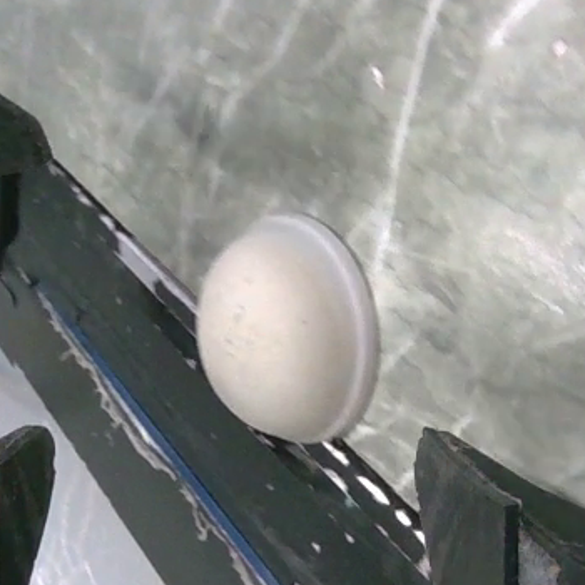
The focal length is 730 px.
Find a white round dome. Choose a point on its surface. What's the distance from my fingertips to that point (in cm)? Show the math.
Where the fingertips would meet: pixel (233, 447), depth ≈ 14.9 cm
White round dome: pixel (286, 316), depth ≈ 18.9 cm
Forward = object depth - fingertip depth = 18.9 - 14.9 = 4.0 cm
Right of the fingertips ≈ 1.2 cm
Down from the fingertips ≈ -2.9 cm
Total distance = √(forward² + right² + down²) = √(4.0² + 1.2² + (-2.9)²) = 5.1 cm
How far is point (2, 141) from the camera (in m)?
0.191
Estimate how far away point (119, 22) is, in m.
0.259
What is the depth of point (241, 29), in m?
0.205
